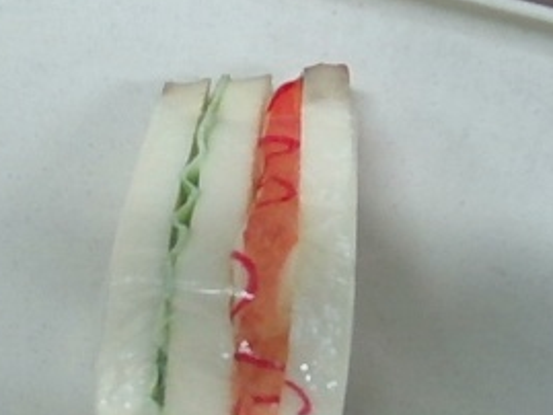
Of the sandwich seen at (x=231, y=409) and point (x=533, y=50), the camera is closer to the sandwich seen at (x=231, y=409).
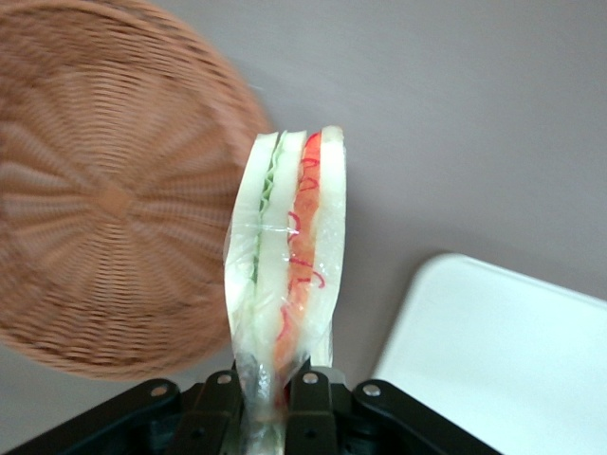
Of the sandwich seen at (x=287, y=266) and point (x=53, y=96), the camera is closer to the sandwich seen at (x=287, y=266).
